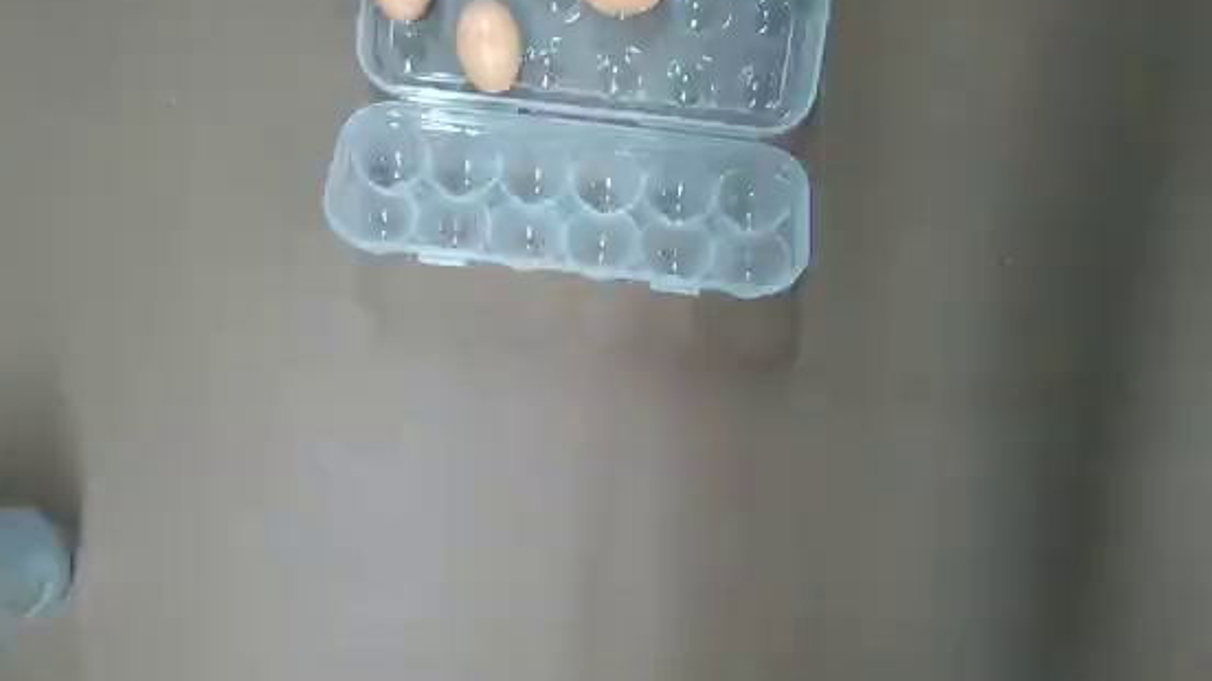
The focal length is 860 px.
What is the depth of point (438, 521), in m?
0.623
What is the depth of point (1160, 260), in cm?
56.9
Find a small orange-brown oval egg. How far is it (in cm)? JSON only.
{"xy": [488, 34], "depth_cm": 54.1}
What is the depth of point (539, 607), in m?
0.628
